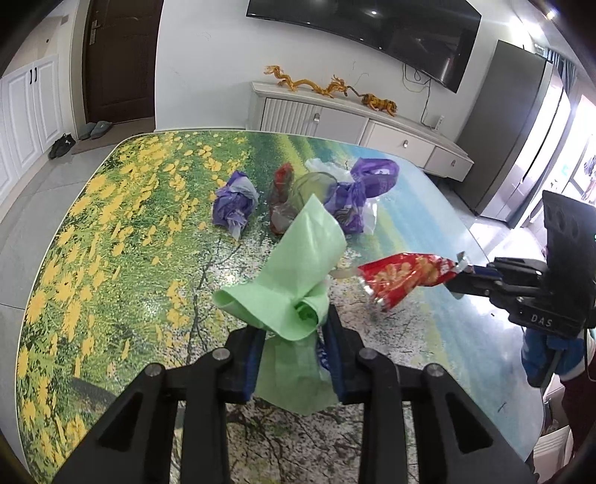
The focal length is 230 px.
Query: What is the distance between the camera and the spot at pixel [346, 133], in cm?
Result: around 113.9 centimeters
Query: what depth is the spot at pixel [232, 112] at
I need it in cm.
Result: around 117.3 centimeters
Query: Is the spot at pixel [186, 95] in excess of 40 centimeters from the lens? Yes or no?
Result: yes
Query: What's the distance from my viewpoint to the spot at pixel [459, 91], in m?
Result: around 1.176 meters
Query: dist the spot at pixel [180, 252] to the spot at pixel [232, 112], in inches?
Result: around 52.8 inches
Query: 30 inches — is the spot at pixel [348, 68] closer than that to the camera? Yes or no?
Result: no
